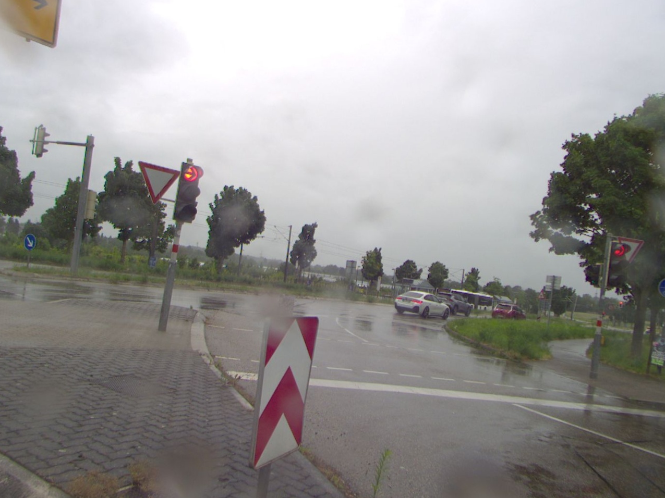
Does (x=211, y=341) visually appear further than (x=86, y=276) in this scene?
No

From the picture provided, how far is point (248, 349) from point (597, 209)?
50.8 feet

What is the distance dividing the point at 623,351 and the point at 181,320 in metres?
16.3

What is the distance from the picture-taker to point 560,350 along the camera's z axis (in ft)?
71.3

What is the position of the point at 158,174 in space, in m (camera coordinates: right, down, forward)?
(-3.40, -1.40, 9.97)

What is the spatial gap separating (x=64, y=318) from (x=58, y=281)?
1001 cm

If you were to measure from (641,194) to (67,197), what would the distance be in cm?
5415

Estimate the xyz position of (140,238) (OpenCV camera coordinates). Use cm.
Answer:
(-2273, -111, 6018)

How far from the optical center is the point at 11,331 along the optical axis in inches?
306

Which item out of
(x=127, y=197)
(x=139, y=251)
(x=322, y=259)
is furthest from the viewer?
(x=139, y=251)

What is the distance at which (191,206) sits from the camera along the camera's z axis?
9983mm

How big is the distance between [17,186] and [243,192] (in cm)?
1920

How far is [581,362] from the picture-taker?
1757 cm

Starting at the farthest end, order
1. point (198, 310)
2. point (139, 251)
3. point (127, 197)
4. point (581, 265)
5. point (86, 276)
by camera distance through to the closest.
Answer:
point (139, 251), point (127, 197), point (581, 265), point (86, 276), point (198, 310)

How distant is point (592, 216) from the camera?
771 inches

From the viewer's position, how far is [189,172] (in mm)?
10064

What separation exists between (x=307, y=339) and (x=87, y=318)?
5.13 m

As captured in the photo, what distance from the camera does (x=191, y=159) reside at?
10289 mm

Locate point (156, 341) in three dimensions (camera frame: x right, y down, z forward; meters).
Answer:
(-3.12, 1.58, 8.93)

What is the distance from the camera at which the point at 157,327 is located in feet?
33.7

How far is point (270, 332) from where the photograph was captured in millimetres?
13159

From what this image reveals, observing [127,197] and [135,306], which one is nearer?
[135,306]

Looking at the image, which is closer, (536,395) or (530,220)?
(536,395)
